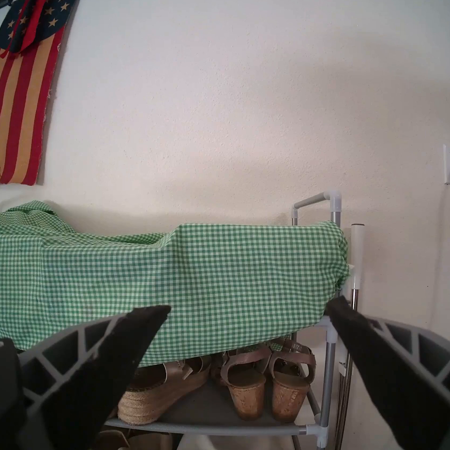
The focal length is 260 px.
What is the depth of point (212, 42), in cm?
63.3
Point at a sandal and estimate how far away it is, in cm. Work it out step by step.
Pixel: (291, 387)
Edge pixels: (270, 374), (308, 390)
Size in the image = √((308 − 270)² + (390 − 374)²) = 41 px
Actual size ≈ 6.2 cm
Depth = focal length × actual size / size in the image = 260 × 6.2 / 41 = 39.3 cm
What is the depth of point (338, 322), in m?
0.104
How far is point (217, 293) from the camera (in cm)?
30.4
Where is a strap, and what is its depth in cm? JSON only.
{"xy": [261, 355], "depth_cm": 39.9}
